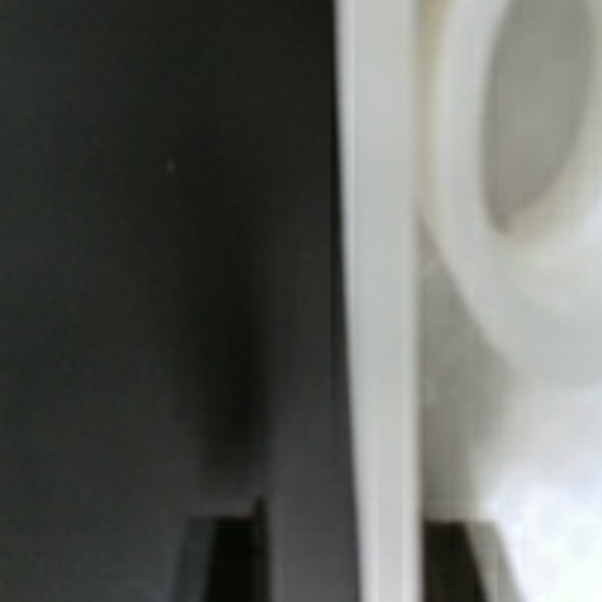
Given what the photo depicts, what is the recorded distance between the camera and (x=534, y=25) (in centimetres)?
7.2

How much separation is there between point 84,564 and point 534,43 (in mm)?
99

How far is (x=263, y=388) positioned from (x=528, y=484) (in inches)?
1.95

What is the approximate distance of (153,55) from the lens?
0.080 meters

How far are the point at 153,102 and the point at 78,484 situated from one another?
4.5 centimetres

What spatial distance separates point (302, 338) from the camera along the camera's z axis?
0.088 metres

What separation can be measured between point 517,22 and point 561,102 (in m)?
0.011

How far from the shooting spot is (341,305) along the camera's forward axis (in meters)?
0.086

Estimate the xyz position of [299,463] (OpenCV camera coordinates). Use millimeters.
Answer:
(0, 18, 92)

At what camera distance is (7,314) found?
0.088 m

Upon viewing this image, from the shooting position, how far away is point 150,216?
0.084 meters

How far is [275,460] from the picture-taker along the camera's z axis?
9.2 cm

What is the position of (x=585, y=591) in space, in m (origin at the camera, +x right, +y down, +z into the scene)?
(0.053, 0.031, 0.087)

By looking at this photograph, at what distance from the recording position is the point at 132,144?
0.083m

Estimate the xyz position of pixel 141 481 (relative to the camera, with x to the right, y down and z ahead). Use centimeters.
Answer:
(-3.1, 2.0, 9.3)

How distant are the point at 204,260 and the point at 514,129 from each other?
0.177ft

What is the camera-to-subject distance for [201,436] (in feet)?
0.298

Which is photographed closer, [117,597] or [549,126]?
[549,126]

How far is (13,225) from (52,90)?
0.052ft

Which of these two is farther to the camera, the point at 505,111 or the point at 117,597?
the point at 117,597
